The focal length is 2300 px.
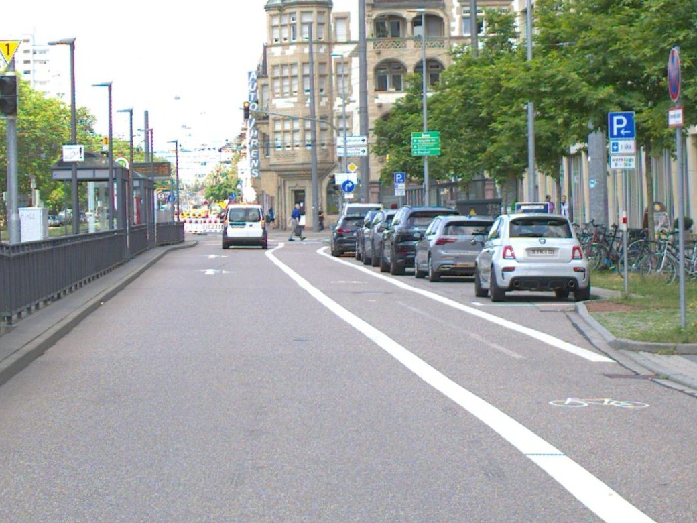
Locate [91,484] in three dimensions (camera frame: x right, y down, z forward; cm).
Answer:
(-145, 125, 1290)

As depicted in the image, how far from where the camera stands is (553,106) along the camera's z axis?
54.6 m

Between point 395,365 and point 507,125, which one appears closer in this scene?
point 395,365

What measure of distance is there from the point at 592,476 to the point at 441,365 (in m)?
9.66

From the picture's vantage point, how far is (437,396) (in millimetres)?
19134

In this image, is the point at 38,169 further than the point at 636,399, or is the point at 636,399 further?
the point at 38,169

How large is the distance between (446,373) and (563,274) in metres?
16.9

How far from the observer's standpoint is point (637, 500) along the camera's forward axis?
1243 cm

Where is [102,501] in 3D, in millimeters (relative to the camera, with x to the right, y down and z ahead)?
(-1290, 1251, 12034)

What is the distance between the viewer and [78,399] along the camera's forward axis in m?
18.4

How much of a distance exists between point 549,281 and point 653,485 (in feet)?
83.3

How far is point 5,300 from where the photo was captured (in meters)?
24.4

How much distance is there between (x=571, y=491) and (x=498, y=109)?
60893mm

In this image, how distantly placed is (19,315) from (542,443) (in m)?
11.7

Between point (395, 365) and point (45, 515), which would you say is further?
point (395, 365)

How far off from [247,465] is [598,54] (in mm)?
37003

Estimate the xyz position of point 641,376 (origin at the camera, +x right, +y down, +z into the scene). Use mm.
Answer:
(2801, 1094, 22145)

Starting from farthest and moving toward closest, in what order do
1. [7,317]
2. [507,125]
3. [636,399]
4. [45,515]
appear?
[507,125], [7,317], [636,399], [45,515]

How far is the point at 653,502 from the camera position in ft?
40.1

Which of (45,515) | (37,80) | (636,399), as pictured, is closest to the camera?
(45,515)

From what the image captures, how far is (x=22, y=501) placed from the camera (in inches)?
473

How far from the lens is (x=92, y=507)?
38.6 feet

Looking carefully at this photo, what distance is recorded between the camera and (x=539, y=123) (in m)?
60.1
